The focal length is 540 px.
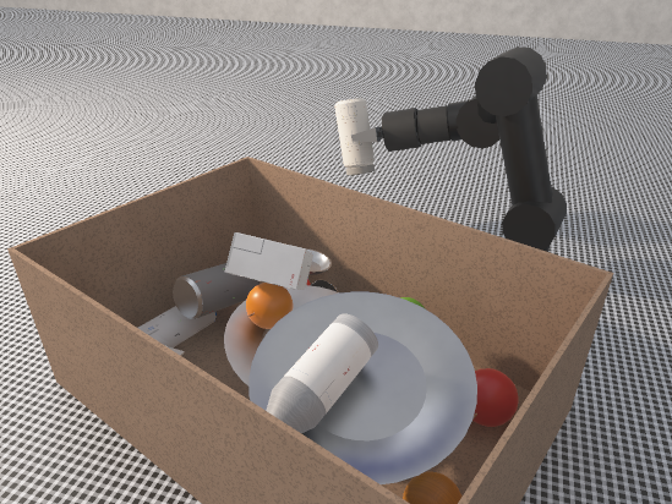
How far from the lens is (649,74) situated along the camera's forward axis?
245.7 centimetres

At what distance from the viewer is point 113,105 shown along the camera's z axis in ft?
6.522

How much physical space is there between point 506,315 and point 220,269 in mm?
421

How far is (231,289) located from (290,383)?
0.328 meters

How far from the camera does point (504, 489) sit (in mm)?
484

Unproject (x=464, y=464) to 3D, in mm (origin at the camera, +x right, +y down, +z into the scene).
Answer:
(156, 257, 651)

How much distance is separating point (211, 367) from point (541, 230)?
580 mm

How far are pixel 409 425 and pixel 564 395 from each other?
201 mm

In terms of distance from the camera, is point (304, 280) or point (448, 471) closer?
point (448, 471)

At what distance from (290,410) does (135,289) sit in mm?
426

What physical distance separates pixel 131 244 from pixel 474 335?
0.516 m

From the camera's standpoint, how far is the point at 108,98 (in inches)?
81.60

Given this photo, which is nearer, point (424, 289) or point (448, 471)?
point (448, 471)

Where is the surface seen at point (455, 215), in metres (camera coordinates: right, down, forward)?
(0.273, -0.082, 1.229)

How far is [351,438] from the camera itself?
0.546 meters

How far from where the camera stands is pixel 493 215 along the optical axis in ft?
4.032

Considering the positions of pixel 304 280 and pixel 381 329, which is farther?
pixel 304 280

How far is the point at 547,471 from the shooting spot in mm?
644

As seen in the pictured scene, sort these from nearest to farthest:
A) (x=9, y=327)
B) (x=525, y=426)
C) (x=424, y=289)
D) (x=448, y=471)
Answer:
(x=525, y=426) < (x=448, y=471) < (x=424, y=289) < (x=9, y=327)

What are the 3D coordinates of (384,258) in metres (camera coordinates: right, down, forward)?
(0.075, 0.010, 0.826)

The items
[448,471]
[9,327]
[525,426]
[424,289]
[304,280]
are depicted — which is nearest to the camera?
[525,426]

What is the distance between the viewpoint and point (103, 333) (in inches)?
22.96

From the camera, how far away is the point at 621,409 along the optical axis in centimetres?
72.8
